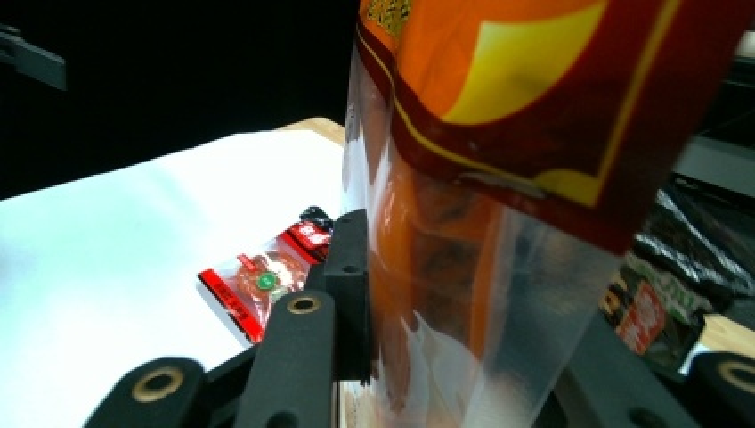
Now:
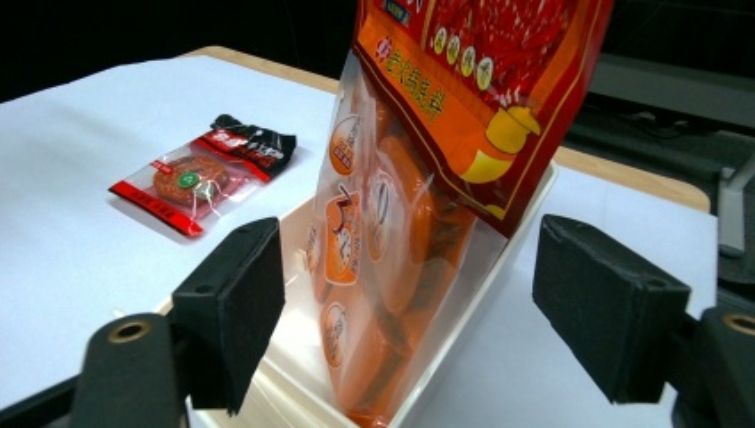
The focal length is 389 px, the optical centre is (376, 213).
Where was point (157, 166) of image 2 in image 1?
[243, 261]
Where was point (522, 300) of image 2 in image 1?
out of view
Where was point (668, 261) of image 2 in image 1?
out of view
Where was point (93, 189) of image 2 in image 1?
[184, 271]
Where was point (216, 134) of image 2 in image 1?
[302, 227]
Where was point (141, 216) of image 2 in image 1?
[219, 310]
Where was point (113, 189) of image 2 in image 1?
[200, 276]
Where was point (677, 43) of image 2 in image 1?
out of view
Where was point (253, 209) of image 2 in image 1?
hidden
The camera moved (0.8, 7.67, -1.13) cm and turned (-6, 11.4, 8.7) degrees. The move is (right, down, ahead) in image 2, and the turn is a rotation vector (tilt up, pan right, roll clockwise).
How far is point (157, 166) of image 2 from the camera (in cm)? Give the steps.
Match in image 1: (243, 261)
Lens distortion: small
With the camera's turn undone = (243, 261) rotated by (6, -11.4, -8.7) degrees = (158, 250)
Shift in y = 250 - 166 = 84 px
Pixels from centre = 250 - 213 = 37 px
Depth = (focal length * move down - pixels from centre * move ahead) / shift = (389 * 7.67 - 37 * (-1.13)) / 84 = (2983.63 - (-41.81)) / 84 = 3025.44 / 84 = 36.0 cm
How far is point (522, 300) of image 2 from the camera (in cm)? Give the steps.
Match in image 1: out of view, so can't triangulate
Depth by eye ~ 28.2 cm
